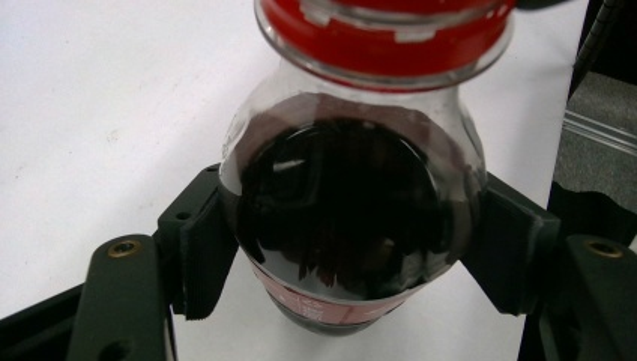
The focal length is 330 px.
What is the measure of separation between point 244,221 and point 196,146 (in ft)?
0.533

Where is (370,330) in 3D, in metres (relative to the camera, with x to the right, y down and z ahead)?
(0.027, 0.077, 0.168)

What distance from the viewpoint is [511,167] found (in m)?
0.216

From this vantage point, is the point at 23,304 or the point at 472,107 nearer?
the point at 23,304

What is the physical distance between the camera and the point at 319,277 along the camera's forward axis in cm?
7.4

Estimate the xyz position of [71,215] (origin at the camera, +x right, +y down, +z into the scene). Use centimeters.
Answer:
(-15.1, 2.1, 19.7)

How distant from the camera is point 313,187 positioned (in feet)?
0.224

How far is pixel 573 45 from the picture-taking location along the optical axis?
0.275 m

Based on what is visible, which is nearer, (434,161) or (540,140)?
(434,161)

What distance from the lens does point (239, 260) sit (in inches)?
7.27

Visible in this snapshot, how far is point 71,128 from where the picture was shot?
0.229m

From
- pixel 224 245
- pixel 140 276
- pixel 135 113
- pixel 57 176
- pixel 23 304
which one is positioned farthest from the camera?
pixel 135 113

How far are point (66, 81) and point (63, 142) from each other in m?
0.060

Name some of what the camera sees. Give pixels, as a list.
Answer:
- small glass cola bottle (353, 218)

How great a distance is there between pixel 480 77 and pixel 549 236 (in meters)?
0.218

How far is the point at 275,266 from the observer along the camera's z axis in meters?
0.077

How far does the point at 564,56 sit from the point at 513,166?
5.10 inches

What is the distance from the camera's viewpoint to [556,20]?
29.0 cm
